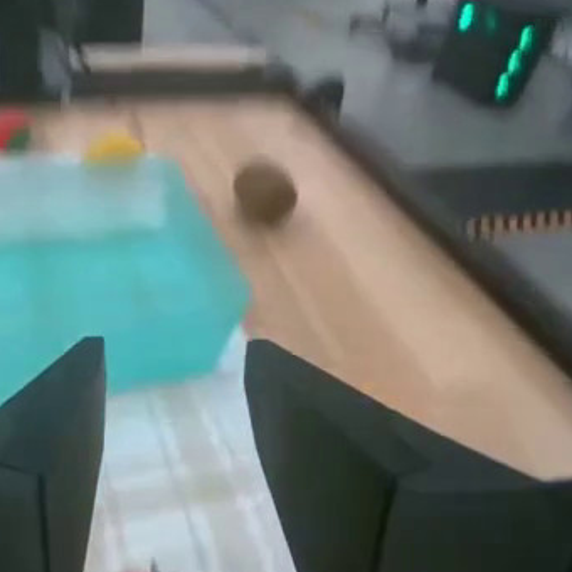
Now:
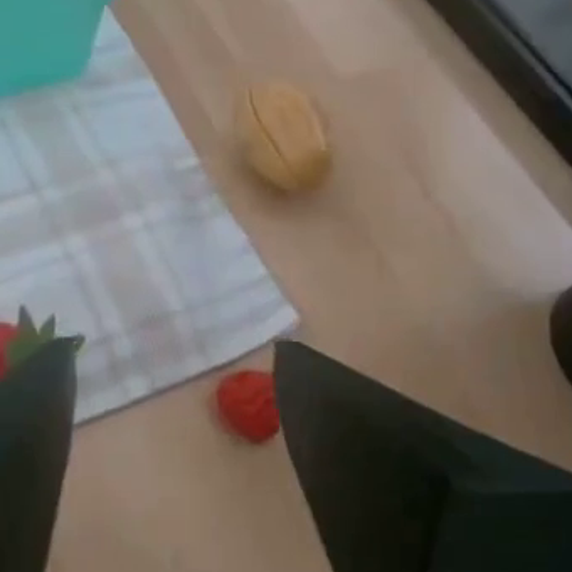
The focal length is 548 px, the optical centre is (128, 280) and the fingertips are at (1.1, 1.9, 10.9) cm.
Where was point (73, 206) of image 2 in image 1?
[196, 484]
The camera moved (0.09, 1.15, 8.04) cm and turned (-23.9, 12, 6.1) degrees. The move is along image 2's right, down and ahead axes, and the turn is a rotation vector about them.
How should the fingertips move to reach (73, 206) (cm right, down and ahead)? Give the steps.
In image 1: (196, 484)
Lens distortion: small
Without the rotation = (196, 484) rotated by (23.9, -12, -6.1) degrees = (87, 244)
Shift in y = 244 - 206 = 38 px
Pixels from centre = 244 - 280 = -36 px
Depth = (focal length * move down - pixels from centre * move ahead) / shift = (548 * 1.15 - (-36) * 8.04) / 38 = (630.2 - (-289.44)) / 38 = 919.64 / 38 = 24.2 cm
Right of the camera = (x - centre x) * depth / focal length = (73 - 128) * 24.2 / 548 = -2.4 cm
Down from the camera = (y - centre y) * depth / focal length = (206 - 280) * 24.2 / 548 = -3.3 cm
Offset = (right, down, depth) - fingertips = (-2.4, -3.3, 24.2) - (1.1, 1.9, 10.9) = (-3.5, -5.2, 13.3) cm
Between the fingers? no
